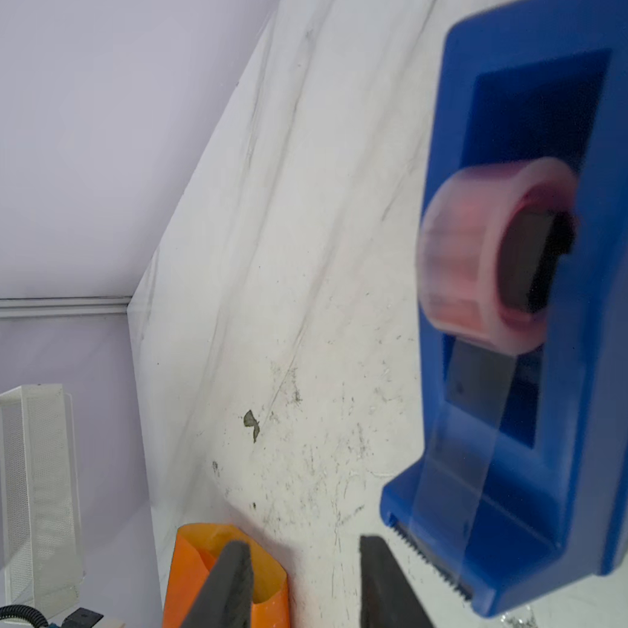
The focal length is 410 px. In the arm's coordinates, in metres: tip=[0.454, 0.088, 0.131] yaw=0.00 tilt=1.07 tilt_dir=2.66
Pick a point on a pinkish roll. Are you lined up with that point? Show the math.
Pinkish roll: at (486, 250)
Spot straight below the gripper: (441, 509)
Gap right in the image ≈ 0.023 m
Gap up in the image ≈ 0.067 m
Image right, in the arm's axes = (cos(yaw), sin(yaw)) = (cos(0.00), sin(0.00)) = (1.000, 0.000)
Image up, in the arm's axes = (-sin(yaw), cos(yaw)) = (0.000, 1.000)
Move = gap right × image right + gap up × image up = 0.023 × (1.000, 0.000) + 0.067 × (0.000, 1.000) = (0.023, 0.067) m
Goal = tip + move = (0.454, 0.088) + (0.023, 0.067) = (0.477, 0.155) m
Length of the move = √(0.023² + 0.067²) = 0.071 m
Lined up (within 0.02 m)? 0.071 ≥ 0.02, so no
